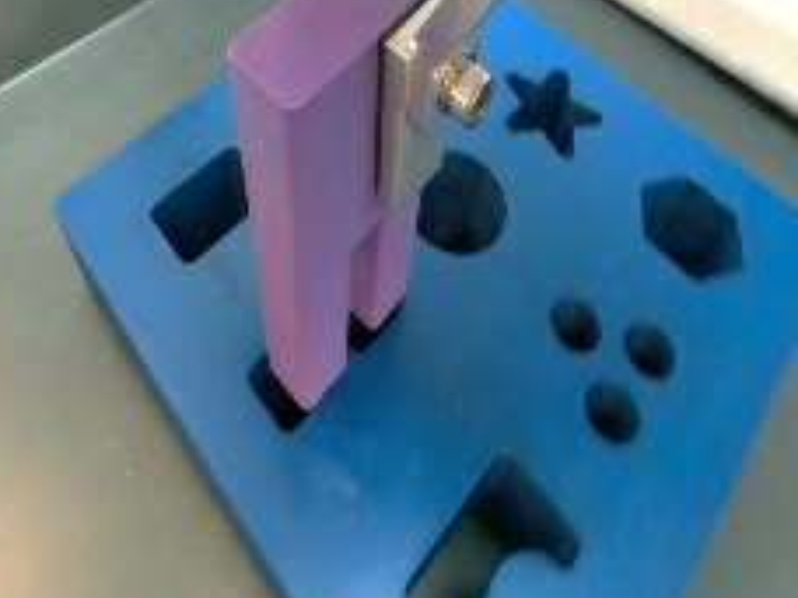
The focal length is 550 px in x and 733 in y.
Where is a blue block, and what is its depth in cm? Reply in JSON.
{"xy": [589, 389], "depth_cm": 19.0}
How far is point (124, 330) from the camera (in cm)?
19.9
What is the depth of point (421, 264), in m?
0.21
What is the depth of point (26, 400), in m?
0.23
